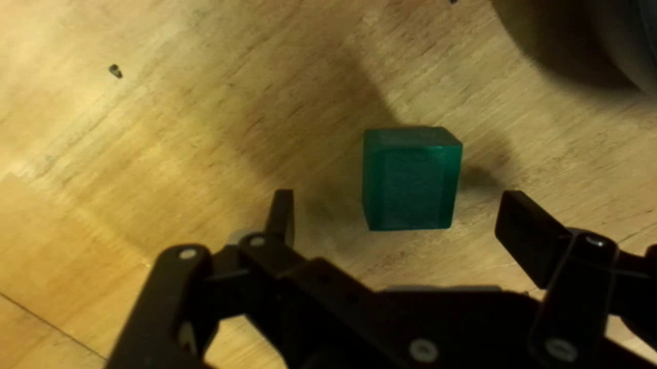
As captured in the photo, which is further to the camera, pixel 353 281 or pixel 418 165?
pixel 418 165

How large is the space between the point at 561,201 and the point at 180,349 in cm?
19.0

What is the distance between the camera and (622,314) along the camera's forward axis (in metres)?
0.116

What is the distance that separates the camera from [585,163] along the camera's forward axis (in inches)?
7.31

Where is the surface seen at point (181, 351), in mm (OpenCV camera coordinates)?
(-30, 33, 75)

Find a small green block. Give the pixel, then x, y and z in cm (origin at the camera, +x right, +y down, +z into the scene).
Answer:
(415,186), at (3.4, 0.0, 15.1)

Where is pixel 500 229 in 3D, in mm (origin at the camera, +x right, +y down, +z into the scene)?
(72, 18, 160)

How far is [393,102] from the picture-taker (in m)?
0.175

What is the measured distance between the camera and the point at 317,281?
0.089 m

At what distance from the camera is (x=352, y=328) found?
7.4cm

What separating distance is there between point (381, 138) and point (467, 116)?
0.158 feet

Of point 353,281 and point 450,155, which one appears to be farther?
point 450,155

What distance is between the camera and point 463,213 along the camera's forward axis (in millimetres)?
195

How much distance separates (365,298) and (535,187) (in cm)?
14.4

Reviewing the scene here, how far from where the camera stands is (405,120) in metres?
0.178

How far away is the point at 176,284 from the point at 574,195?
19.0cm

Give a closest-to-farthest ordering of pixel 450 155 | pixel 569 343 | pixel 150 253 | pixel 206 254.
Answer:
pixel 569 343, pixel 206 254, pixel 450 155, pixel 150 253

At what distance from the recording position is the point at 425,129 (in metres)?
0.169
